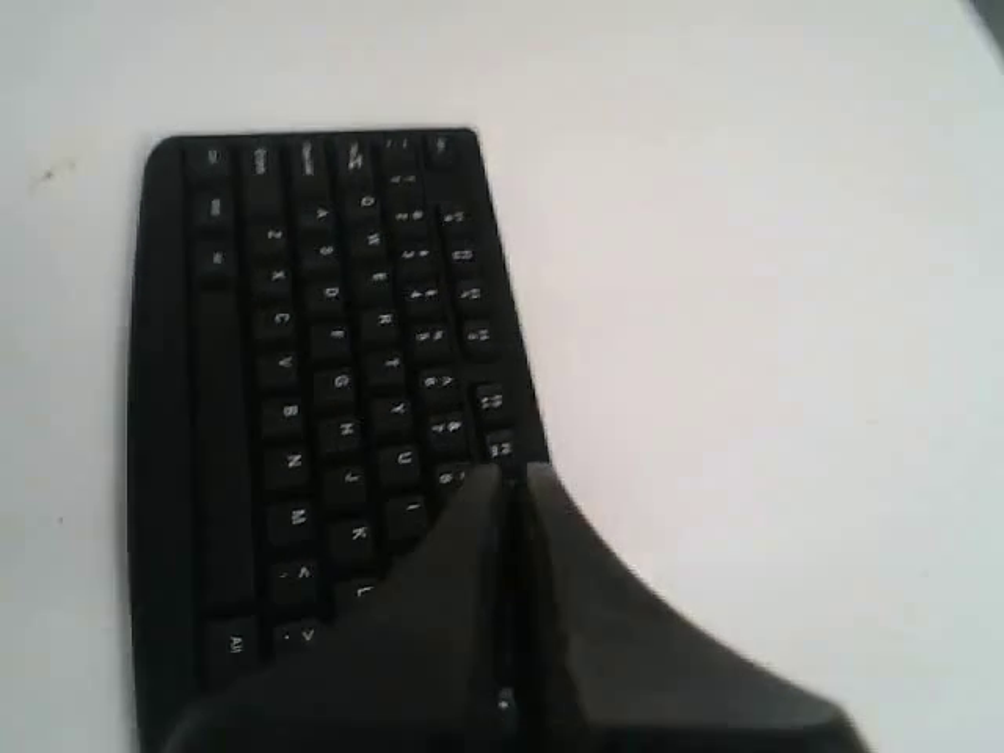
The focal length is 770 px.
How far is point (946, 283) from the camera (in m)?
0.402
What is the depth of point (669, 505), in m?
0.314
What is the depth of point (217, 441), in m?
0.269
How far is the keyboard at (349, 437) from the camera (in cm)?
27.5
